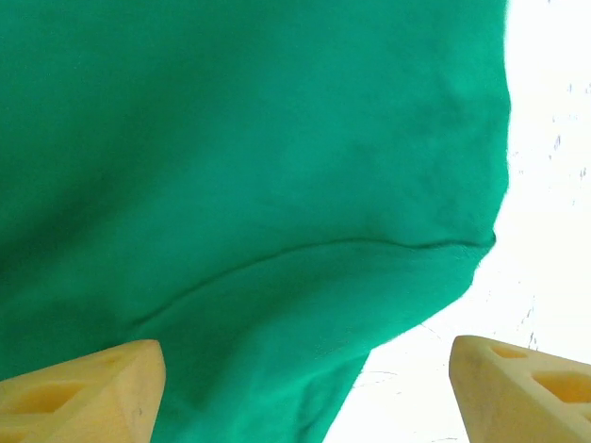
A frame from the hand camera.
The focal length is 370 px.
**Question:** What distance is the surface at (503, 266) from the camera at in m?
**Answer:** 0.183 metres.

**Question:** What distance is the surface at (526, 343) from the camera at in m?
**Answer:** 0.181 metres.

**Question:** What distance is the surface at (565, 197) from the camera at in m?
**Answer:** 0.186 metres.

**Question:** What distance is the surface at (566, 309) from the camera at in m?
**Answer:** 0.182 metres.

